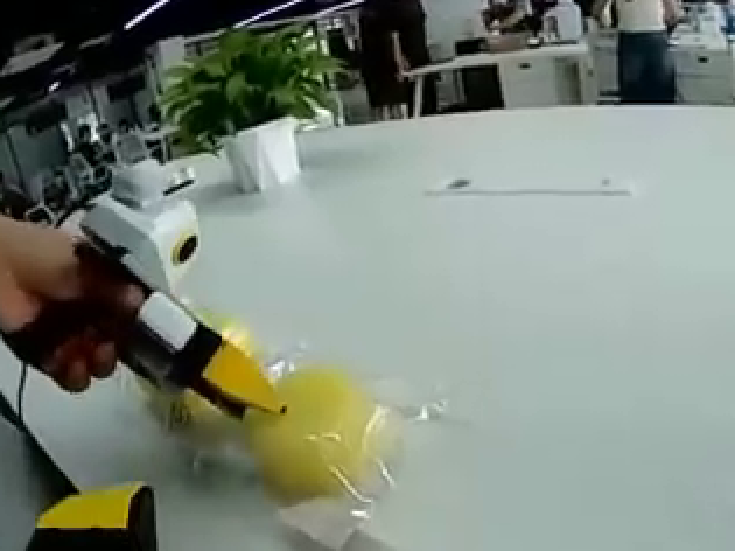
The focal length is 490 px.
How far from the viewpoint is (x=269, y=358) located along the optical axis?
15.99 inches

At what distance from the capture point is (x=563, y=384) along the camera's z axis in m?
0.288

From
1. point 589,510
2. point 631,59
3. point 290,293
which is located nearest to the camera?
point 589,510

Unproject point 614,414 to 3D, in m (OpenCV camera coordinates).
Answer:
(0.141, 0.082, 0.251)

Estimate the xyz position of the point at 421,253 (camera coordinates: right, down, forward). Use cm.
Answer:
(5.7, -2.4, 52.3)

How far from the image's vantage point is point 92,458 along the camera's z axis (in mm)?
331

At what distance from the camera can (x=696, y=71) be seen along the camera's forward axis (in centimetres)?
225.9

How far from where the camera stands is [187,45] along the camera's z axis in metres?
5.677

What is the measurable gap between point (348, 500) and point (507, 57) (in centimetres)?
325.5

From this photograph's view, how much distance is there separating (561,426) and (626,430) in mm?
38

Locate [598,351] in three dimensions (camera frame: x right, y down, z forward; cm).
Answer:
(15.5, 5.2, 30.5)

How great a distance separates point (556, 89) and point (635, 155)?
2.549 metres

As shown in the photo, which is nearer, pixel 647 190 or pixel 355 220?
pixel 647 190

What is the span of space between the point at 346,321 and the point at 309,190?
1.699 ft

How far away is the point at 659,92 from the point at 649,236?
2.437m

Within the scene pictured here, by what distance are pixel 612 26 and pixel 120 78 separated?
586.8 cm

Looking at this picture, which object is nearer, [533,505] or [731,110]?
[533,505]

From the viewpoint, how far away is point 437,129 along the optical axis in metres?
1.162

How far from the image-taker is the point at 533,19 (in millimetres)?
3660

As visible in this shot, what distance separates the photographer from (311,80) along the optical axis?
0.917m

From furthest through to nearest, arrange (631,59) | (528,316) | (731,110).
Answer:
(631,59)
(731,110)
(528,316)

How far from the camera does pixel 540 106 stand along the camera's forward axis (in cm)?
297.4

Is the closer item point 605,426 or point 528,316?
point 605,426
